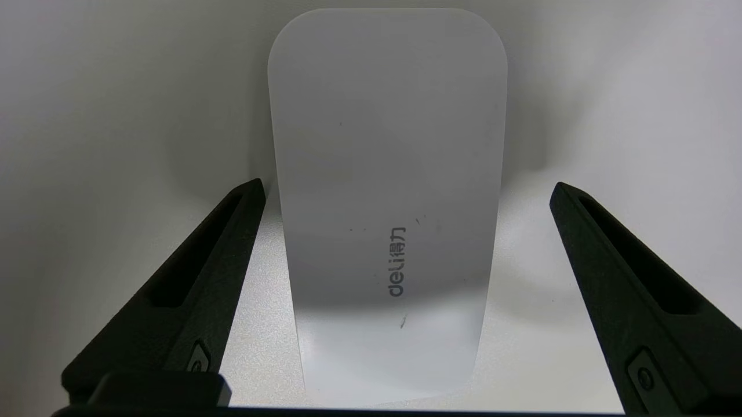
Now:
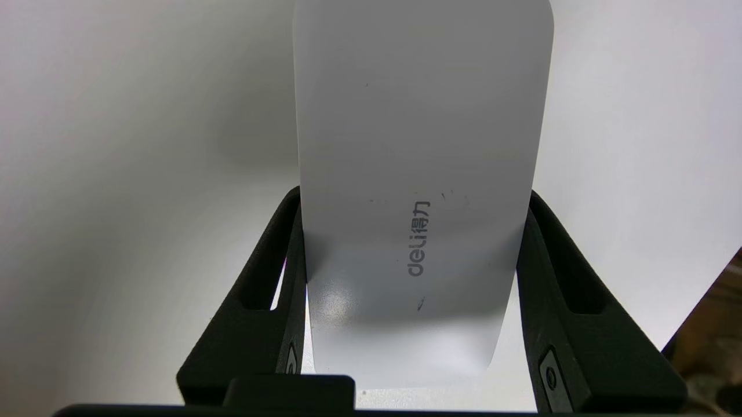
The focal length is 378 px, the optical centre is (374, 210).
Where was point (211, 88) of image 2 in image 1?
[193, 23]
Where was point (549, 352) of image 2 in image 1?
on the gripper
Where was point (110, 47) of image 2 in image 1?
out of view
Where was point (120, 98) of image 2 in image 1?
[49, 30]
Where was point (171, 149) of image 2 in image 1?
[136, 114]
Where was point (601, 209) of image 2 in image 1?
[691, 215]
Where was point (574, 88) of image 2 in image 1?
[699, 55]
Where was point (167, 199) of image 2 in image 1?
[132, 184]
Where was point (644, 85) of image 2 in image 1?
out of view
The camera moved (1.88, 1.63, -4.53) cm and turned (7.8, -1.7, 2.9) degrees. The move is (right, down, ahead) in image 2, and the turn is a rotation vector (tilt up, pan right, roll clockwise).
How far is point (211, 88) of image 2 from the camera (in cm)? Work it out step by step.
In image 1: (193, 23)
Lens distortion: small
Corrected for the turn = (193, 23) rotated by (-7.8, 1.7, -2.9) degrees = (208, 94)
Shift in y = 94 - 88 = 6 px, too small to triangulate
Depth by eye: about 15.3 cm
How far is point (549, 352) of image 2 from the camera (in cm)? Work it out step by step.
In image 1: it moves with the camera, so can't triangulate
Depth by eye: about 8.2 cm
